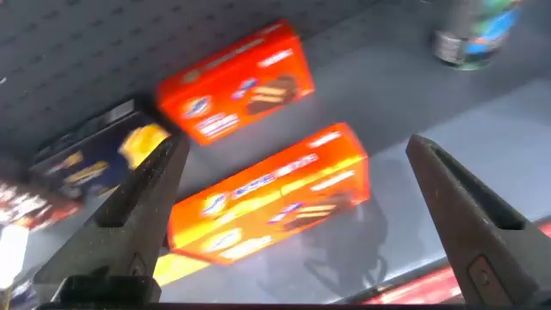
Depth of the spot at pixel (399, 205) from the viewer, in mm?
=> 295 mm
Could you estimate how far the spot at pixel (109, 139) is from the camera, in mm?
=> 350 mm
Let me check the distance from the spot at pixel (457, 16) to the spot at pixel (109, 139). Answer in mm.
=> 419 mm
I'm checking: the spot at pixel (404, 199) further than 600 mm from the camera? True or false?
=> false
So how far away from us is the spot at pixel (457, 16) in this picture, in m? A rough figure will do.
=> 0.29 m
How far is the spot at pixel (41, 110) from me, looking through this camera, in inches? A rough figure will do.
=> 13 in
